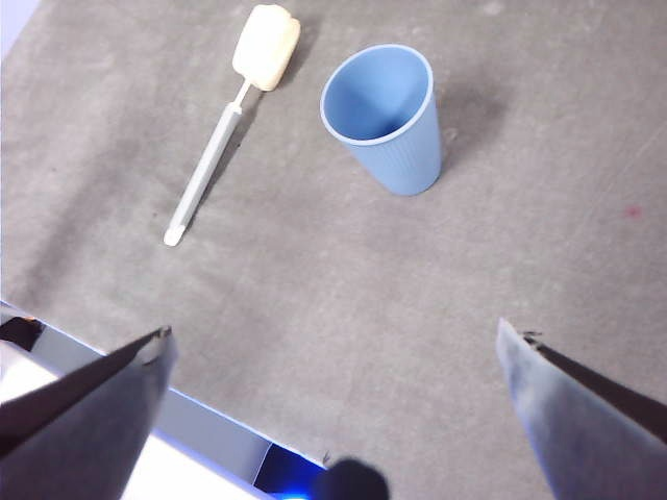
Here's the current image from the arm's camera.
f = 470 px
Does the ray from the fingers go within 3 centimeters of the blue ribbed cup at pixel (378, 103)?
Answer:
no
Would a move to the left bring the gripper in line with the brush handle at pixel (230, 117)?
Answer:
yes
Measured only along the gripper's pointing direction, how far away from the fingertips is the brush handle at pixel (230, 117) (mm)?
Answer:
roughly 405 millimeters
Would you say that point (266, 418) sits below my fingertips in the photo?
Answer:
yes
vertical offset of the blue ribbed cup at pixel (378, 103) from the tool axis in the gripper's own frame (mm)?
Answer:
up by 44 millimeters
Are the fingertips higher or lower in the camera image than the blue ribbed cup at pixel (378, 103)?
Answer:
lower
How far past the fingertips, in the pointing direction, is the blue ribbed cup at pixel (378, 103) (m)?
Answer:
roughly 0.291 meters
